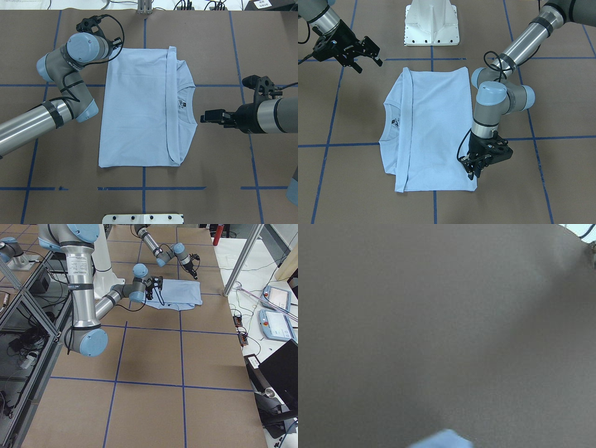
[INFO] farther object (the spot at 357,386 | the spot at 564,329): the spot at 564,329
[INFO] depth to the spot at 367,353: 22.5 cm
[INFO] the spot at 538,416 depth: 25.2 cm
